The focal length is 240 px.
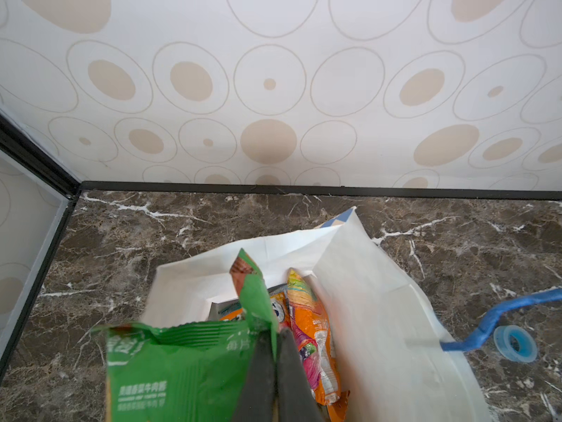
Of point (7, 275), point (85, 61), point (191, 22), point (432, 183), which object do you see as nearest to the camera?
point (191, 22)

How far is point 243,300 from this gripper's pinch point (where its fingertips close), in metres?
0.020

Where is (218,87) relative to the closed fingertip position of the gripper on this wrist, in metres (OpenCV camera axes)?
(-0.088, -0.219, 0.247)

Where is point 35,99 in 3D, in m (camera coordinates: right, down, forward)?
(-0.373, -0.158, 0.344)

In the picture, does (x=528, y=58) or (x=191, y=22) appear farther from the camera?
(x=528, y=58)

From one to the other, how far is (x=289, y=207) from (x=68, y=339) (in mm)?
425

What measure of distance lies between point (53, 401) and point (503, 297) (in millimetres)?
738

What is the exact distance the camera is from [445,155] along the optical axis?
0.477m

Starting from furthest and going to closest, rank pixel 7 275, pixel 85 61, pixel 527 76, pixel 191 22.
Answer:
1. pixel 7 275
2. pixel 527 76
3. pixel 85 61
4. pixel 191 22

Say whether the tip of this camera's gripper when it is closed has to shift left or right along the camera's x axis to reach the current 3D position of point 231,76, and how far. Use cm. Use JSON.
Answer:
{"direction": "left", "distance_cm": 6.6}

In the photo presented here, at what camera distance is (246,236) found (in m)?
0.454

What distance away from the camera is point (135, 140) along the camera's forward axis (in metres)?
0.421

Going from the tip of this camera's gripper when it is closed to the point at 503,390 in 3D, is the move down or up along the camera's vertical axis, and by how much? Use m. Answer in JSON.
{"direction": "down", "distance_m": 0.199}

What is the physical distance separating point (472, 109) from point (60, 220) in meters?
0.807

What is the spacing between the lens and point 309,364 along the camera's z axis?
27.0 cm

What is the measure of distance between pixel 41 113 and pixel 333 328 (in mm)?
543

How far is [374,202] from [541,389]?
1.178ft

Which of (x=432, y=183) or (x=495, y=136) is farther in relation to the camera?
(x=432, y=183)

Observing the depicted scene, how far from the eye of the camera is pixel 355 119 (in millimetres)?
398

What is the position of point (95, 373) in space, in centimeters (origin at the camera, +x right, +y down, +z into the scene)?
(-27.9, 22.9, 34.4)

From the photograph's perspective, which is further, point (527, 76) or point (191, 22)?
point (527, 76)

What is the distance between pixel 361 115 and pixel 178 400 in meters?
0.408

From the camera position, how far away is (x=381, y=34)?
29.0cm

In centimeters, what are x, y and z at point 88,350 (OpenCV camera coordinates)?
(-30.0, 20.3, 35.6)

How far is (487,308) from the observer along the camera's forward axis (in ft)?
1.378

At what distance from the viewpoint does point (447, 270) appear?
1.467 ft

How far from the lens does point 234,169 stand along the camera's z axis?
493 mm
